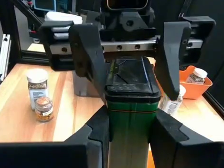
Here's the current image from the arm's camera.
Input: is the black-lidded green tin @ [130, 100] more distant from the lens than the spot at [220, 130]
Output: No.
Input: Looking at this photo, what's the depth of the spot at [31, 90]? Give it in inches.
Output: That's 14.6in.
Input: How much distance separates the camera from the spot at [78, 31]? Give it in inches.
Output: That's 5.7in.
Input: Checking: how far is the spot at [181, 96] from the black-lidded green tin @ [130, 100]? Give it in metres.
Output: roughly 0.384m
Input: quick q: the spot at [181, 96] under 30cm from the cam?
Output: No.
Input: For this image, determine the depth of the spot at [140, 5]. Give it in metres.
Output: About 0.172m from the camera.
